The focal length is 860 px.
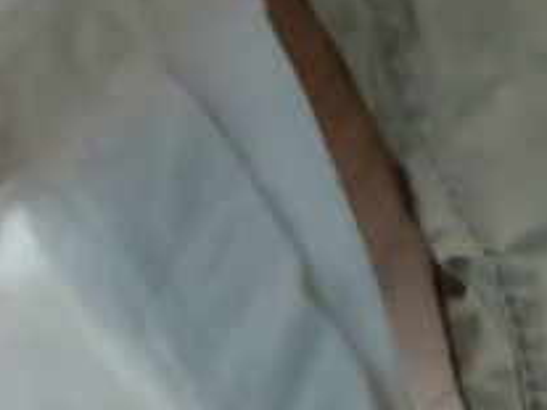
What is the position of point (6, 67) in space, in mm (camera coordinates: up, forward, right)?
(32, 221, -61)

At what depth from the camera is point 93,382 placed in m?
0.23

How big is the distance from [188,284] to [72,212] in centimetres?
3.2

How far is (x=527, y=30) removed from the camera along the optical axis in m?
0.20

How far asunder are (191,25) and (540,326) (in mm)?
120

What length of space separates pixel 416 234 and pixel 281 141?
5.8cm

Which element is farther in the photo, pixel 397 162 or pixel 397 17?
pixel 397 162

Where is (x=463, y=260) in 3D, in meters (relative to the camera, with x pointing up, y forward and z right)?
(-0.015, 0.234, 0.053)

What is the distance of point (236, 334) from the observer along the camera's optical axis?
0.22 meters

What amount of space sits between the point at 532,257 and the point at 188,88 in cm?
9.7

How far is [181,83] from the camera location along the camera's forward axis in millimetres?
218

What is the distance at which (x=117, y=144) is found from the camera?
0.720 feet

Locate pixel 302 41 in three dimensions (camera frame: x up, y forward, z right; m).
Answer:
(0.044, 0.240, 0.009)

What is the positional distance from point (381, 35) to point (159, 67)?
54mm

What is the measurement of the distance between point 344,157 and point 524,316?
6.8cm

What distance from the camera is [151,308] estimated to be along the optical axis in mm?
219

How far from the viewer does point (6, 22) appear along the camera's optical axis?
8.66 inches

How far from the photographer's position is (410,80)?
21.3 centimetres

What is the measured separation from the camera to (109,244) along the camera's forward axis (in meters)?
0.22
